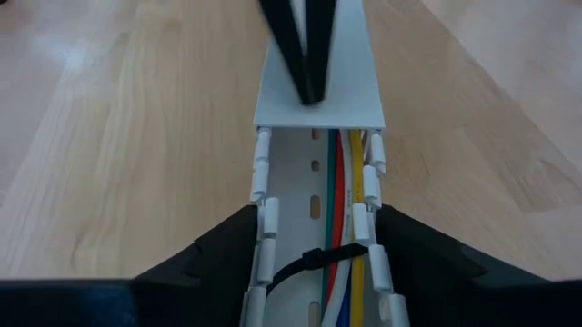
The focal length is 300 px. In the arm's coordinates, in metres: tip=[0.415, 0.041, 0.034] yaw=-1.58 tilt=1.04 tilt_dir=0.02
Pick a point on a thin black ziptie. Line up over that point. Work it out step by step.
Thin black ziptie: at (317, 259)
Where the gripper would land: (319, 243)
Gap right in the image ≈ -0.002 m
Gap up in the image ≈ -0.009 m
Image right, in the arm's axes = (cos(yaw), sin(yaw)) = (cos(-1.58), sin(-1.58)) = (-0.009, -1.000)
Image up, in the arm's axes = (-sin(yaw), cos(yaw)) = (1.000, -0.009)
Move = gap right * image right + gap up * image up = -0.002 * (-0.009, -1.000) + (-0.009) * (1.000, -0.009) = (-0.009, 0.002) m
Target = tip + move = (0.415, 0.041) + (-0.009, 0.002) = (0.406, 0.043) m
Length of the move = sqrt((-0.009)^2 + 0.002^2) = 0.009 m
Lined up already (within 0.02 m)? 0.009 < 0.02, so yes
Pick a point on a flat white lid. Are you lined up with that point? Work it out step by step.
Flat white lid: at (352, 86)
Where the gripper would land: (319, 243)
Gap right in the image ≈ 0.017 m
Gap up in the image ≈ 0.053 m
Image right, in the arm's axes = (cos(yaw), sin(yaw)) = (cos(-1.58), sin(-1.58)) = (-0.009, -1.000)
Image up, in the arm's axes = (-sin(yaw), cos(yaw)) = (1.000, -0.009)
Move = gap right * image right + gap up * image up = 0.017 * (-0.009, -1.000) + 0.053 * (1.000, -0.009) = (0.053, -0.017) m
Target = tip + move = (0.415, 0.041) + (0.053, -0.017) = (0.468, 0.024) m
Length of the move = sqrt(0.053^2 + (-0.017)^2) = 0.056 m
Lined up (within 0.02 m)? 0.056 >= 0.02, so no
